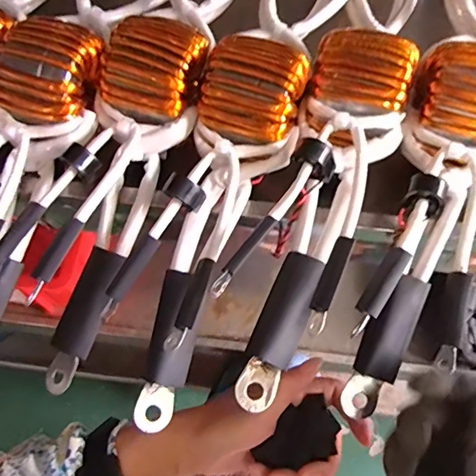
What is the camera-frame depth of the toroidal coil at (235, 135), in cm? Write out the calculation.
Edges: (238, 34), (155, 431)
True span across the line of sight ≈ 24.9 cm
Apparent span = √((238 - 155)² + (431 - 34)²) = 406 px
Focal length ≈ 460 px
Depth = focal length · true span / apparent span = 460 · 24.9 / 406 = 28.2 cm
